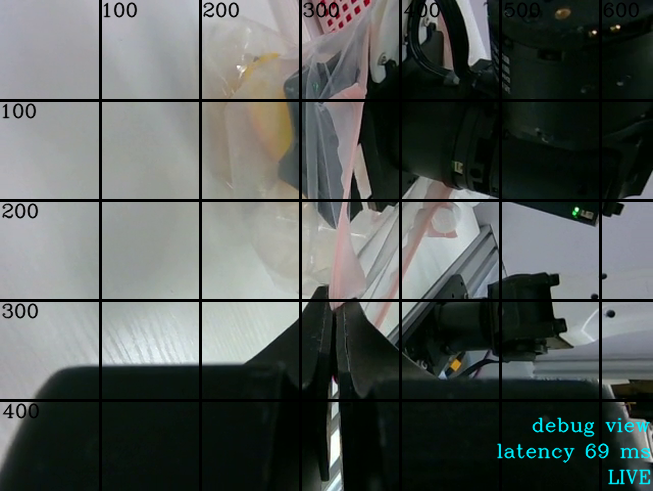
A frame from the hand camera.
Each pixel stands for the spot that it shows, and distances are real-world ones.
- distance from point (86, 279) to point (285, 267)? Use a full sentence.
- Measured in 3D, the distance from point (86, 279) to point (285, 267) is 135 mm.
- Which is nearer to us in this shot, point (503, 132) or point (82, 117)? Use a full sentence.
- Of point (503, 132) and point (82, 117), nearest the camera position is point (503, 132).
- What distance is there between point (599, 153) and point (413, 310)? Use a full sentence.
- Point (599, 153) and point (413, 310) sit about 349 mm from each other.
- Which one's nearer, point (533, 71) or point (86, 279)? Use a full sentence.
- Out of point (533, 71) and point (86, 279), closest to the camera is point (533, 71).
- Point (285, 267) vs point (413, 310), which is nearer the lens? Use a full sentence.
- For point (285, 267) versus point (413, 310), closer to the camera is point (285, 267).
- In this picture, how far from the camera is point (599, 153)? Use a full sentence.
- The camera depth at point (599, 153) is 147 mm.
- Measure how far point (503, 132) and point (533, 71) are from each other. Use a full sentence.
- The estimated distance from point (533, 71) to point (503, 132) is 45 mm.
